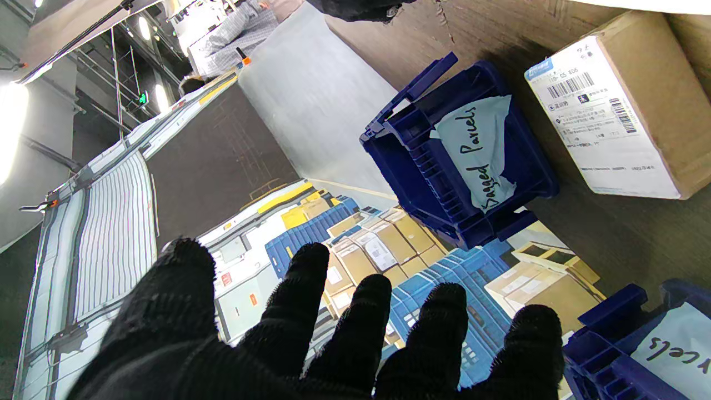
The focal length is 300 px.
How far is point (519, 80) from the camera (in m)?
0.34
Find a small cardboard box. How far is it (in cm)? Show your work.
Position in the image: (615, 86)
Endpoints: (588, 34), (684, 199)
Size in the image = √((684 − 588)² + (199 − 34)²) = 191 px
Physical size ≈ 12.8 cm
Distance from the camera = focal length × physical size ÷ size in the image = 300 × 12.8 ÷ 191 = 20.1 cm
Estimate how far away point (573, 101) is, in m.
0.23
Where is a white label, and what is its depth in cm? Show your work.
Position in the image: (574, 82)
Endpoints: (558, 52), (635, 195)
Size in the image = √((635 − 558)² + (195 − 52)²) = 162 px
Physical size ≈ 12.6 cm
Distance from the camera = focal length × physical size ÷ size in the image = 300 × 12.6 ÷ 162 = 23.3 cm
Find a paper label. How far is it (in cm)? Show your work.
Position in the image: (522, 279)
Endpoints: (503, 291), (527, 276)
Size in the image = √((527 − 503)² + (291 − 276)²) = 28 px
Physical size ≈ 4.9 cm
Distance from the camera = focal length × physical size ÷ size in the image = 300 × 4.9 ÷ 28 = 52.5 cm
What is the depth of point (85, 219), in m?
0.89
